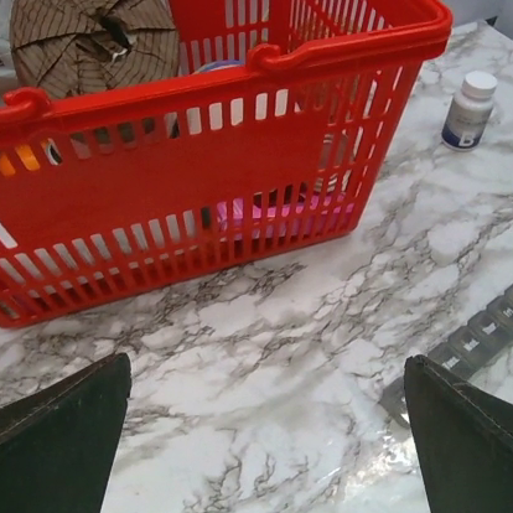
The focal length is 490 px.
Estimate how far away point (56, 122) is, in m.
0.29
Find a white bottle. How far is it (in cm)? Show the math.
Position in the image: (472, 104)
Edges: (451, 104), (488, 117)
Size in the image = sqrt((488 - 451)^2 + (117 - 104)^2) = 39 px
Actual size: about 4.9 cm
Depth = focal length * actual size / size in the image = 490 * 4.9 / 39 = 61.6 cm
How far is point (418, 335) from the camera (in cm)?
47.5
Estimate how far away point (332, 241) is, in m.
0.54
